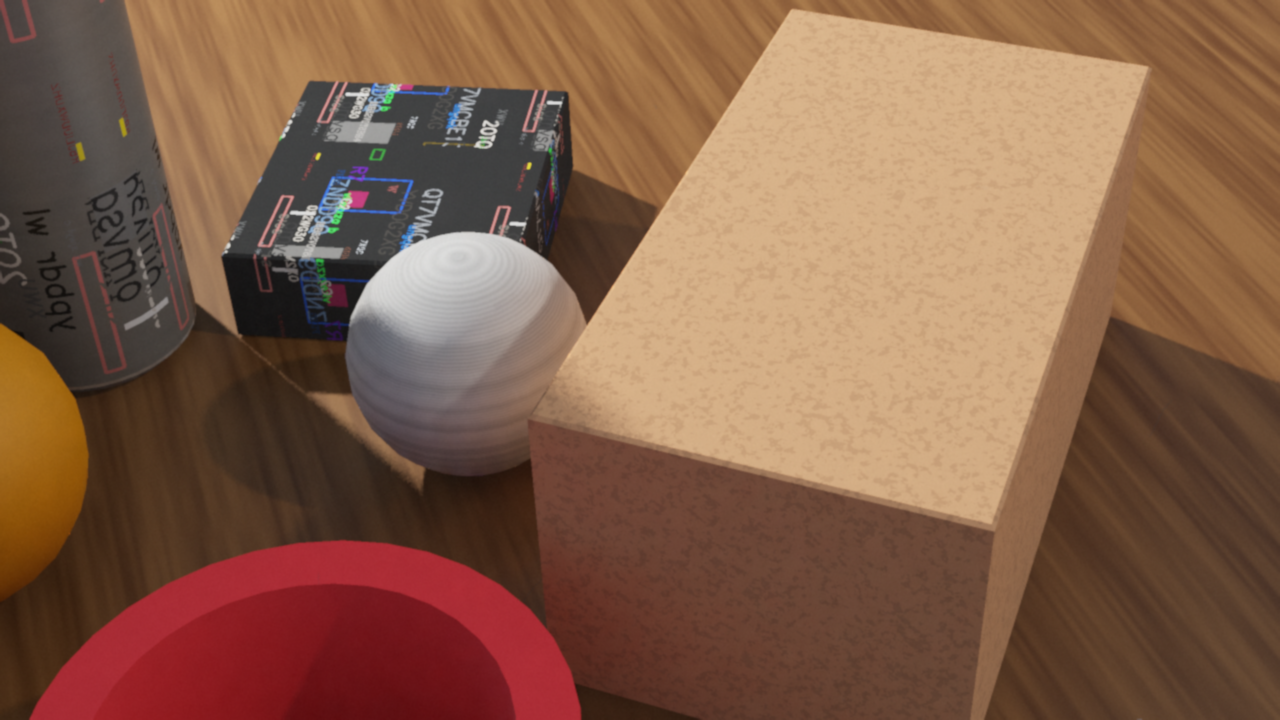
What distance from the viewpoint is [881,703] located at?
36.0 centimetres

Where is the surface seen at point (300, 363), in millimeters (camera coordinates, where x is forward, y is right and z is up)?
(478, -87, -1)

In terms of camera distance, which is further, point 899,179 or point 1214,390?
point 1214,390

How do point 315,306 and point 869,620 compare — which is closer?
point 869,620

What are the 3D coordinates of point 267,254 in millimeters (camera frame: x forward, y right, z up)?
(469, -94, 27)

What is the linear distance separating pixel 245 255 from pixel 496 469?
9.5 cm

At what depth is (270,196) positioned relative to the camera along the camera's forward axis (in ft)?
1.603

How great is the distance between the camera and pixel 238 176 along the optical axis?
0.544 meters

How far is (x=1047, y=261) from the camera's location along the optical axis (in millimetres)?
378

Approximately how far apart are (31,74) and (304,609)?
142 millimetres

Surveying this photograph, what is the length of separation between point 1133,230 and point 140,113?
26.5 centimetres

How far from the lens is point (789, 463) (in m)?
0.334

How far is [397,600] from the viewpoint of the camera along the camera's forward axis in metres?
0.351

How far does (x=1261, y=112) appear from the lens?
0.553 m

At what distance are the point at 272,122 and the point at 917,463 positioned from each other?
29.8 cm

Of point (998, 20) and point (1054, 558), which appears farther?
point (998, 20)

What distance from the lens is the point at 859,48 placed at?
1.457ft
